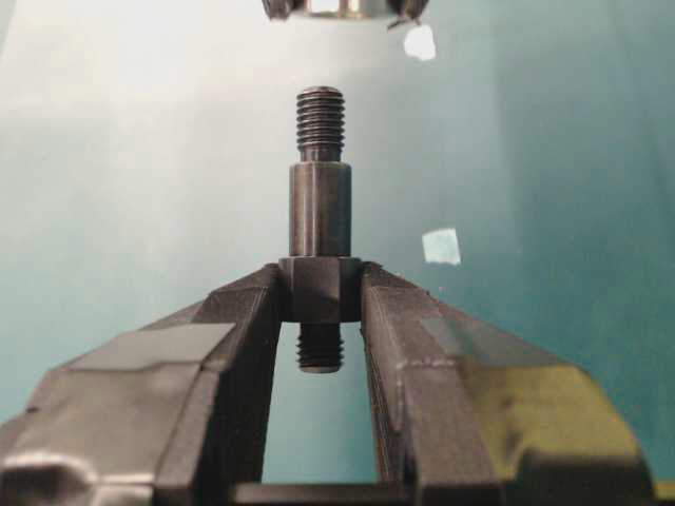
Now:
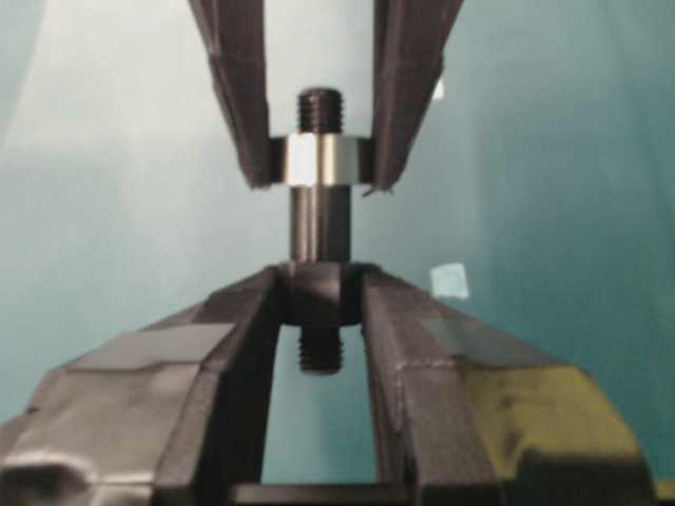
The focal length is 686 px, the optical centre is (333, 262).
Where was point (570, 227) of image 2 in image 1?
[563, 192]
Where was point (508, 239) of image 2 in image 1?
[501, 205]
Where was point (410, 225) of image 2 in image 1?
[402, 190]
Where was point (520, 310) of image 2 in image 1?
[512, 276]
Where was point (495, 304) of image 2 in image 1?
[487, 270]
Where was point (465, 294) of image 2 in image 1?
[457, 261]
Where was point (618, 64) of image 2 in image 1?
[615, 26]
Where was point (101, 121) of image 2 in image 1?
[87, 85]
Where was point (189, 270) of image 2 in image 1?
[178, 237]
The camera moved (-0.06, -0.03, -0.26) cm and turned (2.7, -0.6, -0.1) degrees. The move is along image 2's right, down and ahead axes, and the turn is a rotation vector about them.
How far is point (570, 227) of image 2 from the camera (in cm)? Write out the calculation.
Match in image 1: (563, 192)
Lens distortion: small
Without the rotation = (563, 192) rotated by (-2.7, 0.6, 0.1) degrees = (570, 225)
Shift in y = 225 - 227 = -2 px, too small to triangulate
Estimated depth ≈ 23.6 cm
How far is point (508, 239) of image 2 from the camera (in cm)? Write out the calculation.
Match in image 1: (501, 205)
Lens distortion: small
Without the rotation = (501, 205) rotated by (-2.7, 0.6, 0.1) degrees = (508, 238)
Shift in y = 238 - 239 = -1 px, too small to triangulate
Estimated depth ≈ 23.7 cm
